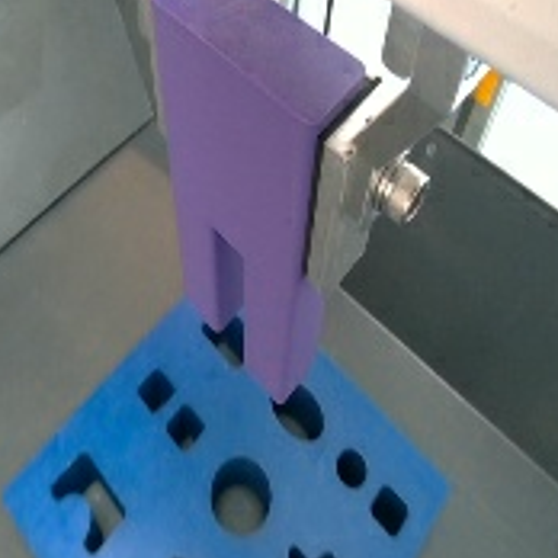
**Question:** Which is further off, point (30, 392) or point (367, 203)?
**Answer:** Point (30, 392)

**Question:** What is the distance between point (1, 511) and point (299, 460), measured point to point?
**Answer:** 9.3 in

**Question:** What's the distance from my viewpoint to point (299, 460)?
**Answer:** 14.5 in

